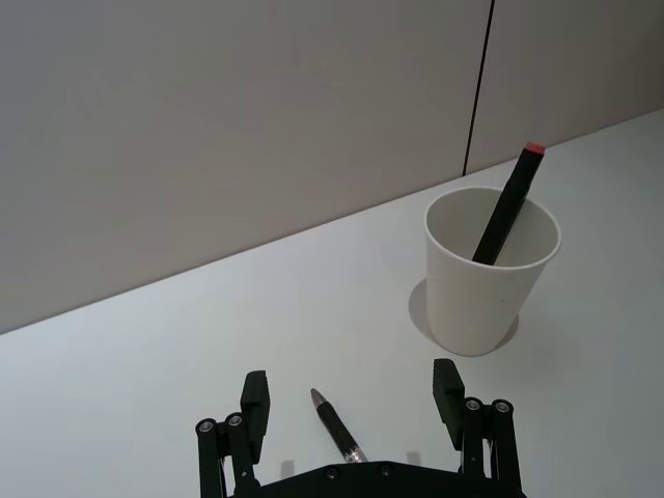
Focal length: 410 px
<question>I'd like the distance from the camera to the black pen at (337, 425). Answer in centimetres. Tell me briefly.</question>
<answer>It's roughly 27.5 cm from the lens.</answer>
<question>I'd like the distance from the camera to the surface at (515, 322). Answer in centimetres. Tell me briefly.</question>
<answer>It's roughly 34.8 cm from the lens.</answer>
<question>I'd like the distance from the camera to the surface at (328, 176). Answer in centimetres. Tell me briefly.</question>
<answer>It's roughly 42.5 cm from the lens.</answer>
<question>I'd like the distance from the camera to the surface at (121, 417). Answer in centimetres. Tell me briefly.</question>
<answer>It's roughly 29.1 cm from the lens.</answer>
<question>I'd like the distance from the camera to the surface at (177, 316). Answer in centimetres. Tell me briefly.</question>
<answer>It's roughly 35.8 cm from the lens.</answer>
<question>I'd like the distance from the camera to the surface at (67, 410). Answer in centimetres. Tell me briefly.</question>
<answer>It's roughly 29.5 cm from the lens.</answer>
